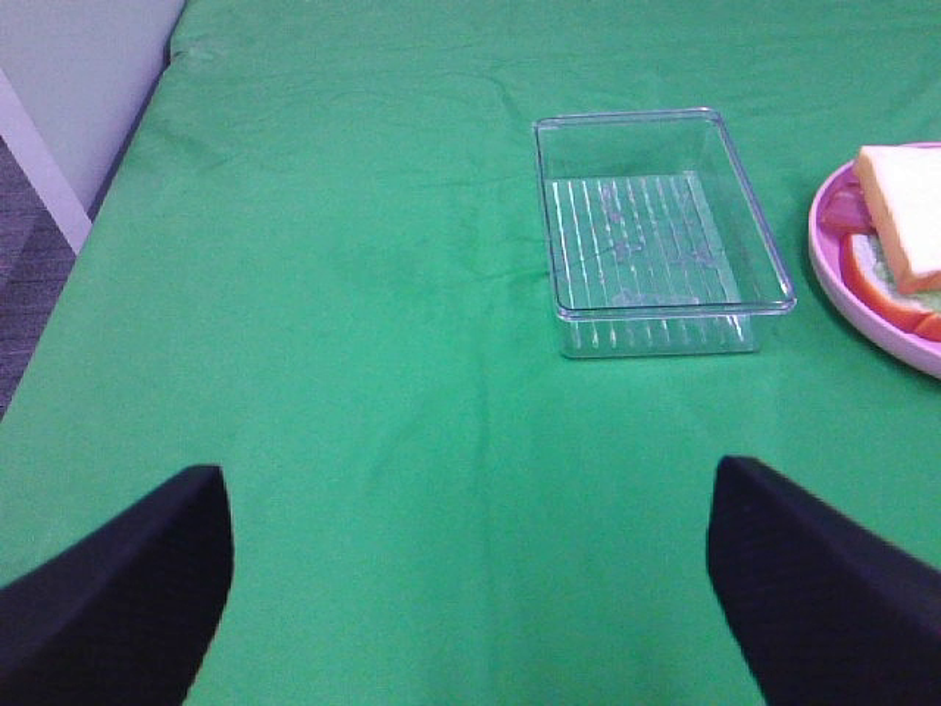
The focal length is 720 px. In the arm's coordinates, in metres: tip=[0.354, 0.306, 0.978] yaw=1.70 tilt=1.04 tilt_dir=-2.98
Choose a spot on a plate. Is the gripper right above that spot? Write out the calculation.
Plate: at (922, 353)
Spot straight below the gripper: below the image
Gap right in the image ≈ 0.247 m
Gap up in the image ≈ 0.189 m
Image right, in the arm's axes = (cos(yaw), sin(yaw)) = (cos(1.70), sin(1.70)) = (-0.129, 0.992)
Image up, in the arm's axes = (-sin(yaw), cos(yaw)) = (-0.992, -0.129)
Move = gap right * image right + gap up * image up = 0.247 * (-0.129, 0.992) + 0.189 * (-0.992, -0.129) = (-0.219, 0.221) m
New position = tip + move = (0.354, 0.306) + (-0.219, 0.221) = (0.135, 0.527) m
Distance to move = sqrt((-0.219)^2 + 0.221^2) = 0.311 m
Lined up (within 0.02 m)? 0.311 >= 0.02, so no
